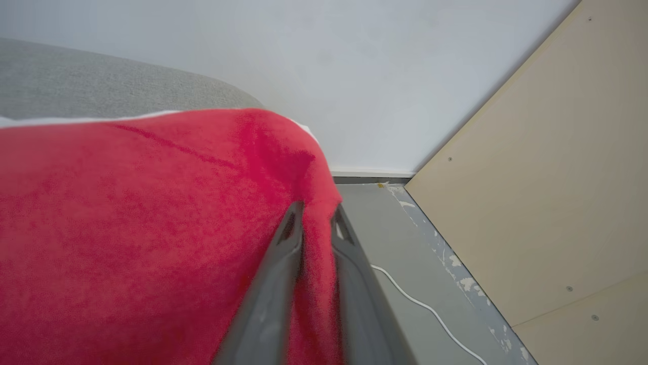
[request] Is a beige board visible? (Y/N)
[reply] Y
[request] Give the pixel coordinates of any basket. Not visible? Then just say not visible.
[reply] not visible
